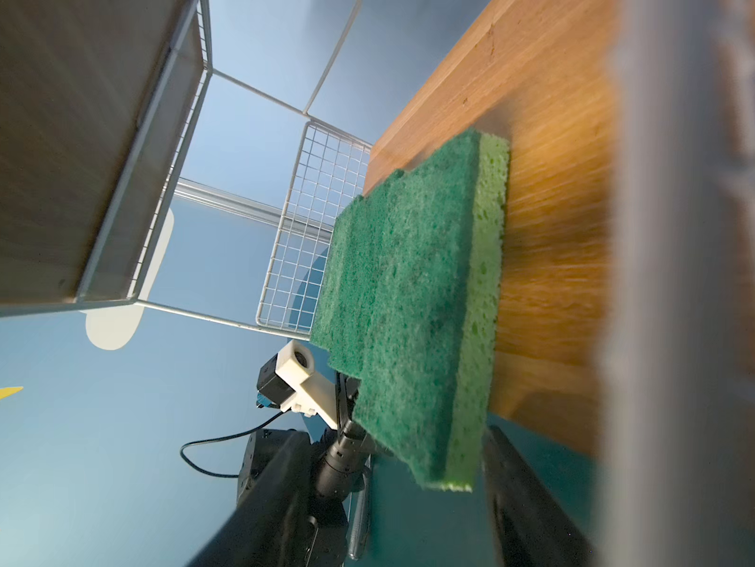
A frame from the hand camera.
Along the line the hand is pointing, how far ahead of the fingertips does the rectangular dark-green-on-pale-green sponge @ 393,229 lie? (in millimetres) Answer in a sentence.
In the gripper's forward direction, the gap from the tips to the rectangular dark-green-on-pale-green sponge @ 393,229 measures 118 mm.
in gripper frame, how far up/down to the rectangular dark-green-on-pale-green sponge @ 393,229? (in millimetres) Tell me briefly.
Move 22 mm up.
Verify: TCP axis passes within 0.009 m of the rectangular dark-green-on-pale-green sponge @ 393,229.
no
